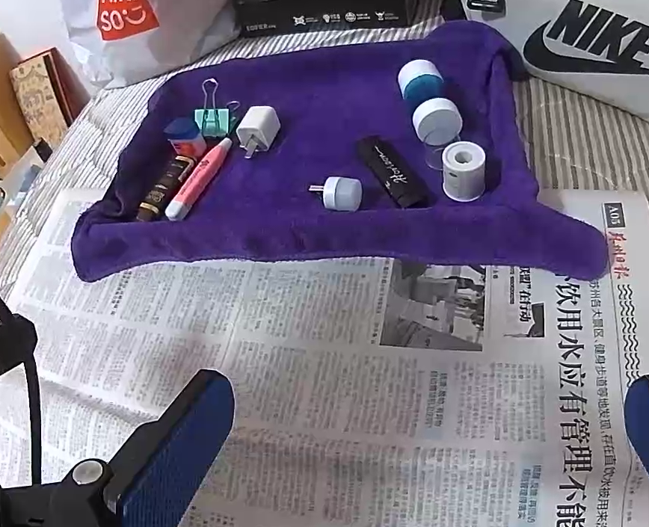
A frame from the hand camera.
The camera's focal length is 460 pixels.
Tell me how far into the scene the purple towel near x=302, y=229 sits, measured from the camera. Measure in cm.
29.0 cm from the camera.
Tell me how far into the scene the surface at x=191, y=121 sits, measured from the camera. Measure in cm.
38.5 cm from the camera.
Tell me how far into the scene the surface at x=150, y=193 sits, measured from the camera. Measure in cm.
38.0 cm from the camera.
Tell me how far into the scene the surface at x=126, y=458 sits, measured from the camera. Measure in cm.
7.9 cm from the camera.
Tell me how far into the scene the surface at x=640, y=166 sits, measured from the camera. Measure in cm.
28.9 cm from the camera.
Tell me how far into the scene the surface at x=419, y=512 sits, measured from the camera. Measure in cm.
20.7 cm from the camera.
